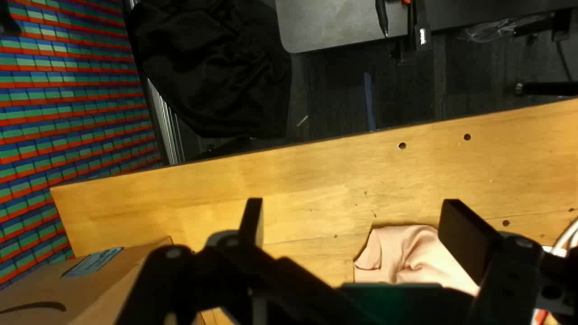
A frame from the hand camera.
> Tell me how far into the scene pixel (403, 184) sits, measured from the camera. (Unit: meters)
0.453 m.
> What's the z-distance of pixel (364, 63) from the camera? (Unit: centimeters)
135.5 cm.
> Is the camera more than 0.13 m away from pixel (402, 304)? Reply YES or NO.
NO.
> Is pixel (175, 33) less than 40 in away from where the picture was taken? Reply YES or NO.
NO.
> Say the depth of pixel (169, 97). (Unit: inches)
53.3 in.
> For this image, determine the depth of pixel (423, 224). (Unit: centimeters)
46.1 cm.
